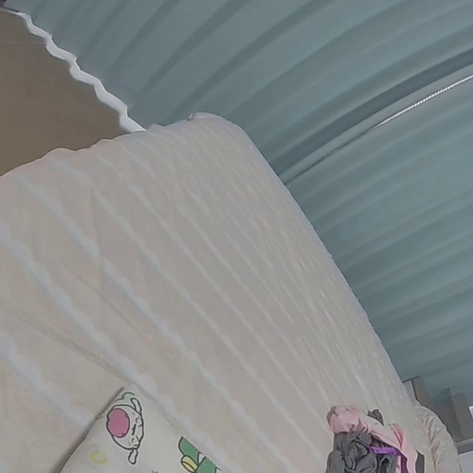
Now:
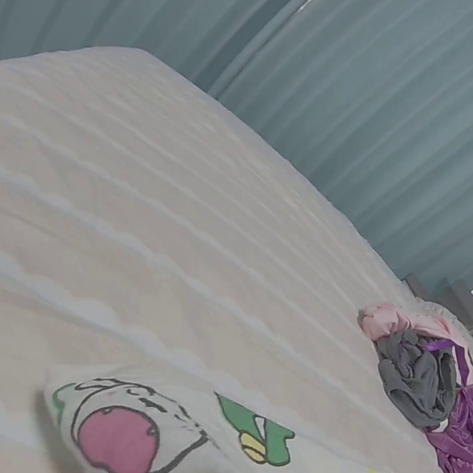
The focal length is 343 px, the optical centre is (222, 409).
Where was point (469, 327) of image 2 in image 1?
[456, 439]
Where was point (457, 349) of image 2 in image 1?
[402, 458]
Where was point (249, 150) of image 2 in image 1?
[295, 248]
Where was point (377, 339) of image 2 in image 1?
[337, 433]
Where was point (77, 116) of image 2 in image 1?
[167, 220]
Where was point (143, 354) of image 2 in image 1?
[164, 413]
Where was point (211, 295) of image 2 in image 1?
[213, 383]
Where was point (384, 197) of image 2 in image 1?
[411, 304]
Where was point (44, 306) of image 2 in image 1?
[122, 375]
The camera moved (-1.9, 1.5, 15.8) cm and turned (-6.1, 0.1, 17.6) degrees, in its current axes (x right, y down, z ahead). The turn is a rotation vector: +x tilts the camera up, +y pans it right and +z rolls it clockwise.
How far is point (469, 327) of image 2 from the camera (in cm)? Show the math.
In image 1: (456, 439)
Lens distortion: too large to triangulate
Estimated depth ≈ 162.0 cm
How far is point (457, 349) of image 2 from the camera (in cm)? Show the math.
In image 1: (402, 458)
Lens distortion: too large to triangulate
Estimated depth ≈ 50.0 cm
